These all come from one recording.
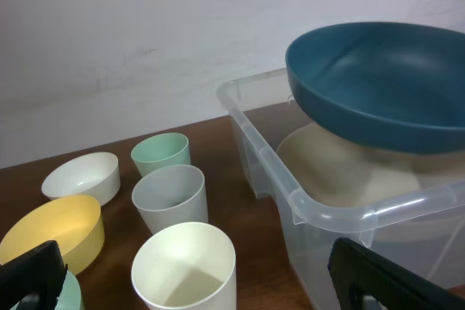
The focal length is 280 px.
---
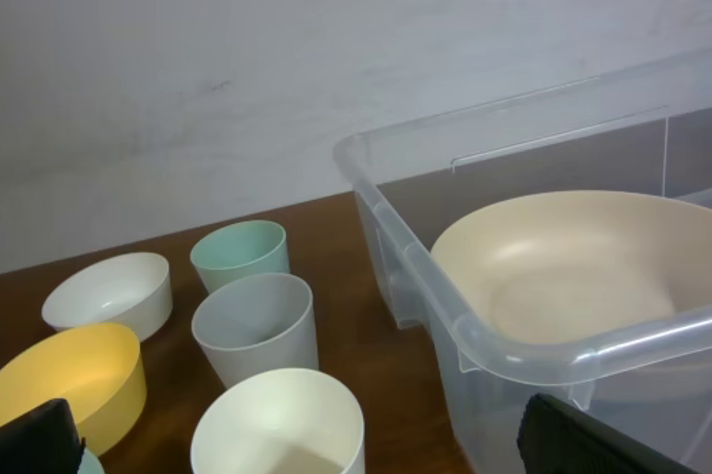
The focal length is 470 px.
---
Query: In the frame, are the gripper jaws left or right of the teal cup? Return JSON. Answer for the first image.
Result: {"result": "right"}
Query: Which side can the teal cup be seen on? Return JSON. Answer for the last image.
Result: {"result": "left"}
